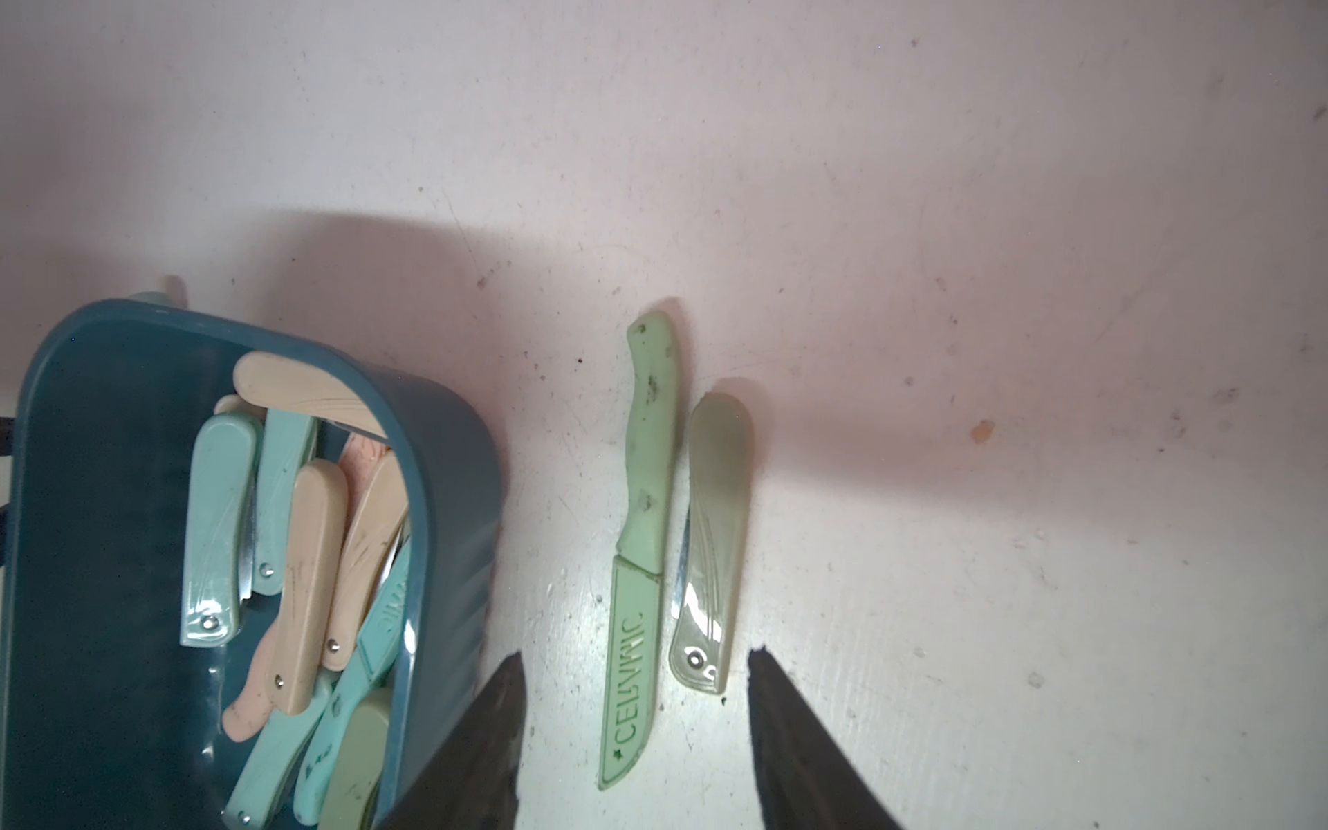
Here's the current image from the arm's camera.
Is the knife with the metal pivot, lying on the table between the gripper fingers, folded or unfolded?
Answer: Folded
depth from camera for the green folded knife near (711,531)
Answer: 16.4 cm.
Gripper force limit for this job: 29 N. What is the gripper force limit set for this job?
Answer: 29 N
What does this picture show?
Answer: A gripper is above a pale, marked surface where green knives lie next to a dark blue bin holding more knives in pastel colours.
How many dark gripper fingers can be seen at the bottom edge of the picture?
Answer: Two fingers
